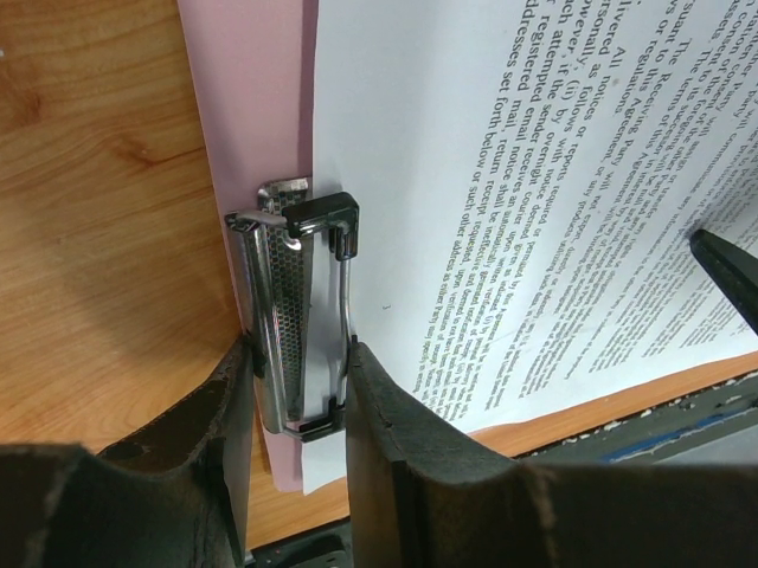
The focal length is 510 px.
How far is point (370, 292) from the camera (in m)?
0.142
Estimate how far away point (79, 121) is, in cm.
8.9
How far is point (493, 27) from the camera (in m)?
0.097
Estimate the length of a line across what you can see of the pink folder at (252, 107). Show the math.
True span ≈ 2.1 cm
Edges: (199, 107), (310, 107)
Apparent span = 310 - 199 = 111 px
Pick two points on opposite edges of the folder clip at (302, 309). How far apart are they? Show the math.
True span ≈ 2.8 cm
Edges: (244, 320), (349, 301)
Apparent span = √((349 - 244)² + (320 - 301)²) = 107 px
